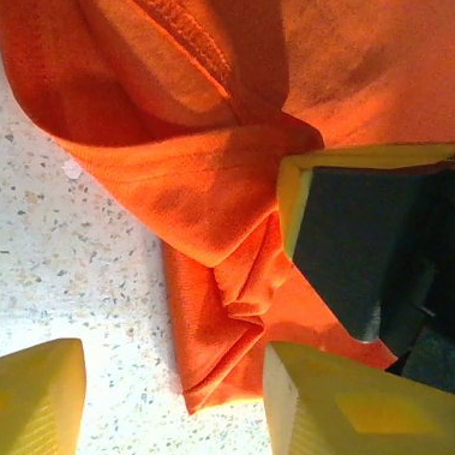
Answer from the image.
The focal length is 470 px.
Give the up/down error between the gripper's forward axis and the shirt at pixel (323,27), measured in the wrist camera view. 1.7 in up
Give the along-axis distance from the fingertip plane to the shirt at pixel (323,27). About 6.5 in
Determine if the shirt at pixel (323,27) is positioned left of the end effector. No
